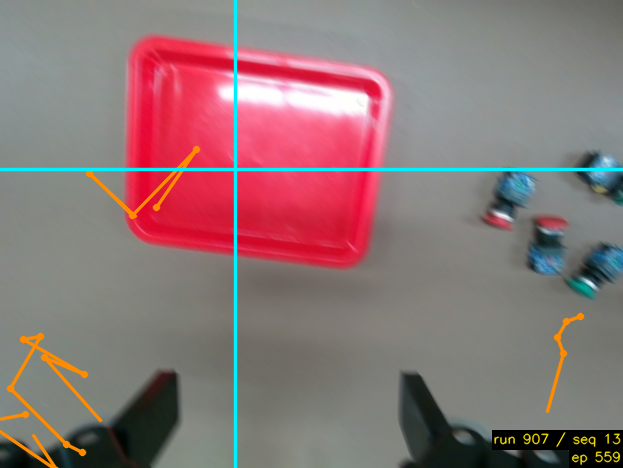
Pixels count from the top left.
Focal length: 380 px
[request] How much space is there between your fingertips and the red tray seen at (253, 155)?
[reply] 40.1 cm
